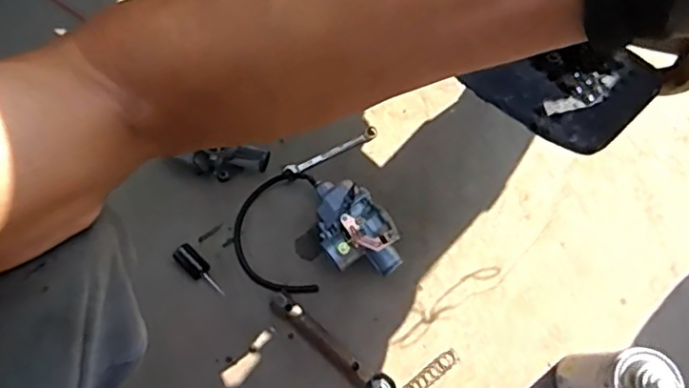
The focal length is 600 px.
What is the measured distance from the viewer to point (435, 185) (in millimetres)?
774

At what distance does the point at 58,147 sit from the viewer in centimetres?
26.3

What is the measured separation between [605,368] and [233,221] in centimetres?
43.8

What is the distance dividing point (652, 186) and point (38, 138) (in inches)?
29.28

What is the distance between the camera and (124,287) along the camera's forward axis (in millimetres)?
358

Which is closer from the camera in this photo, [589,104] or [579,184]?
[589,104]

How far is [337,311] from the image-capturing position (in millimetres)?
717

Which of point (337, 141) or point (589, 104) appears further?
point (337, 141)

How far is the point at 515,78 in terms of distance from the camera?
0.436m

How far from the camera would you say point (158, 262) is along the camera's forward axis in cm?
72.4

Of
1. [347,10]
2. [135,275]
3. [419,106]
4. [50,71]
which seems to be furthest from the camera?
[419,106]

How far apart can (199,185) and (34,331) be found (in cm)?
45.7

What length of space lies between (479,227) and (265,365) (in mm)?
307

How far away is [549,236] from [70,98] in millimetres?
621

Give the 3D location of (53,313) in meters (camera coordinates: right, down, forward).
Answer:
(-0.146, 0.059, 0.305)

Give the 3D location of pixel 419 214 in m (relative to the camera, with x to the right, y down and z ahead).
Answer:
(0.094, 0.025, 0.763)

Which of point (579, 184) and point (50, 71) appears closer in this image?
point (50, 71)

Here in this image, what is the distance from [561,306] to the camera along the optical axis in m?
0.739

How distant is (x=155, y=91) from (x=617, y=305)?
641 mm

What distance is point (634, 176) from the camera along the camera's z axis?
78.5cm

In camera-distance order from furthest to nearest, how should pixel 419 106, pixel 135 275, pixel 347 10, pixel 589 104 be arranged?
1. pixel 419 106
2. pixel 135 275
3. pixel 589 104
4. pixel 347 10

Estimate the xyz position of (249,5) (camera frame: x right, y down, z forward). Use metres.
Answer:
(-0.042, -0.084, 0.263)

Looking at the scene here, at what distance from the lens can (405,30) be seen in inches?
9.45
